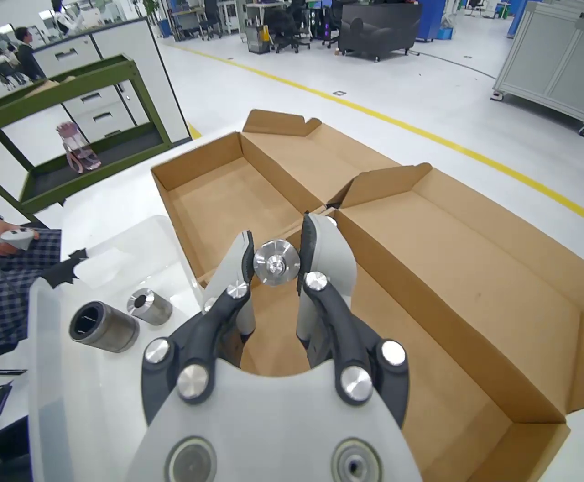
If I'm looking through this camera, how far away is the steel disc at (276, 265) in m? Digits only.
0.11
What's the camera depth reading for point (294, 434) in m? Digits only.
0.05
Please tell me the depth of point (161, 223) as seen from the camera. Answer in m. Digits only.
0.32
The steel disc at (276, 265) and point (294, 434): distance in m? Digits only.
0.07
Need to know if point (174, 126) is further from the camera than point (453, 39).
no
